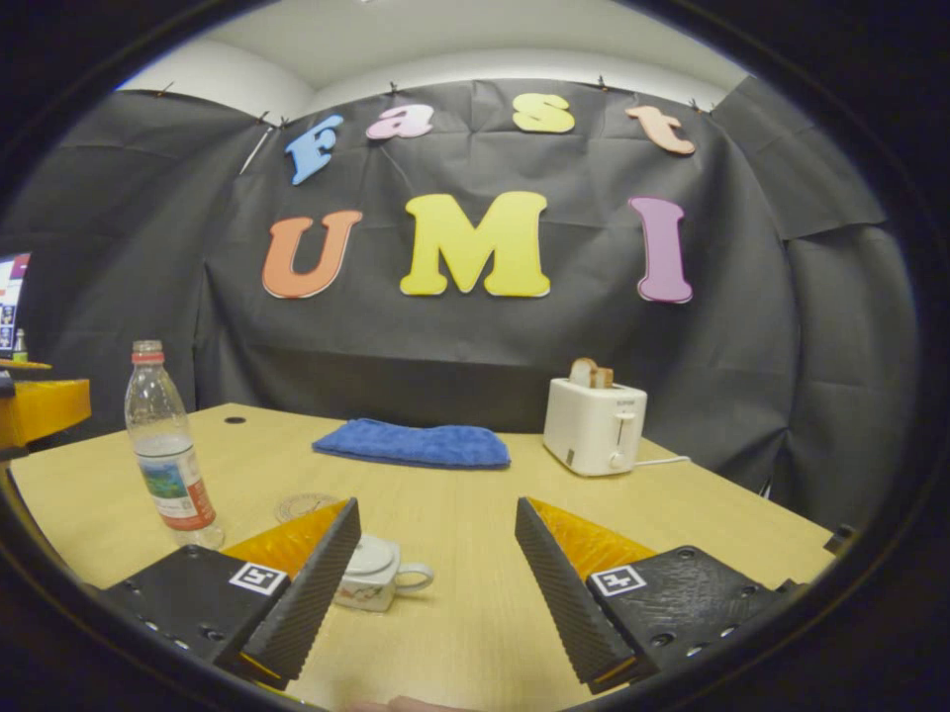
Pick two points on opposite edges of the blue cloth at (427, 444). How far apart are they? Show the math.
Physical span ≈ 33.6 cm
Edges: (322, 437), (507, 450)
Apparent span = sqrt((507 - 322)^2 + (450 - 437)^2) = 185 px
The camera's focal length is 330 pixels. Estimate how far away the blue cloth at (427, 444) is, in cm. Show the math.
Distance = focal length * physical span / apparent span = 330 * 33.6 / 185 = 59.9 cm
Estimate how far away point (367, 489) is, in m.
0.422
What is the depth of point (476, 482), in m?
0.468
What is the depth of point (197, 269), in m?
0.790
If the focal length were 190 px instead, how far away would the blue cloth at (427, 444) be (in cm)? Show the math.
Distance = focal length * physical span / apparent span = 190 * 33.6 / 185 = 34.5 cm
